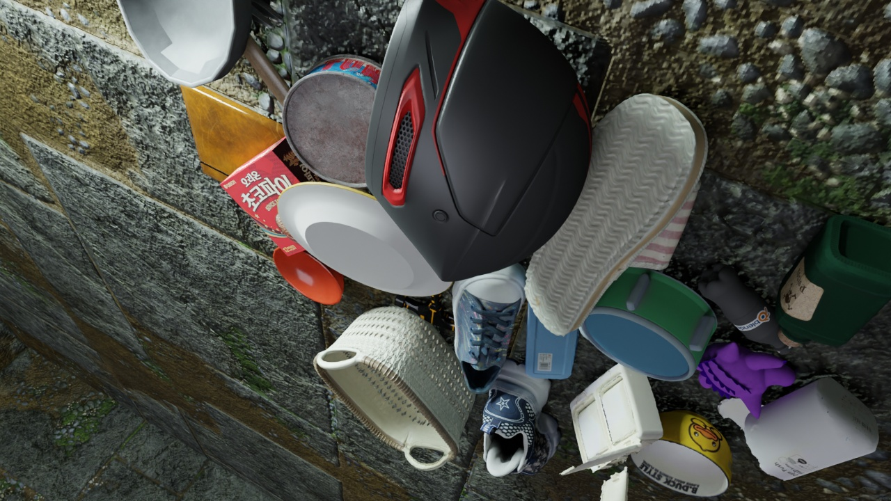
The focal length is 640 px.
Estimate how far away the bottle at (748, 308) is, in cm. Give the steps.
Edge pixels: (704, 270), (787, 349)
True span across the line of sight ≈ 10.8 cm
Apparent span = sqrt((787 - 704)^2 + (349 - 270)^2) = 115 px
Distance = focal length * true span / apparent span = 640 * 10.8 / 115 = 60.1 cm
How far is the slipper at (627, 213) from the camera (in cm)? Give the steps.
Edge pixels: (677, 100), (563, 335)
True span across the line of sight ≈ 23.6 cm
Apparent span = sqrt((677 - 563)^2 + (335 - 100)^2) = 261 px
Distance = focal length * true span / apparent span = 640 * 23.6 / 261 = 57.9 cm
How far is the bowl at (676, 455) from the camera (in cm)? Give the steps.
Edge pixels: (631, 455), (731, 455)
True span across the line of sight ≈ 12.3 cm
Apparent span = 731 - 631 = 100 px
Distance = focal length * true span / apparent span = 640 * 12.3 / 100 = 78.7 cm
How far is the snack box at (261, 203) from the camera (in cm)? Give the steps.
Edge pixels: (234, 169), (304, 249)
True span across the line of sight ≈ 13.7 cm
Apparent span = sqrt((304 - 234)^2 + (249 - 169)^2) = 106 px
Distance = focal length * true span / apparent span = 640 * 13.7 / 106 = 82.7 cm
